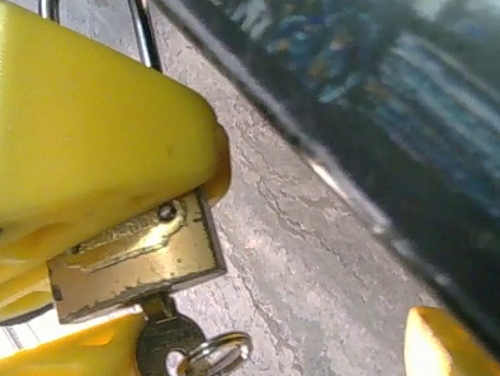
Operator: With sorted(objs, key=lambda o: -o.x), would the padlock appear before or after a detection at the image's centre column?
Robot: After
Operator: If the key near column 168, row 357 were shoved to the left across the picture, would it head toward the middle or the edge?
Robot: The edge
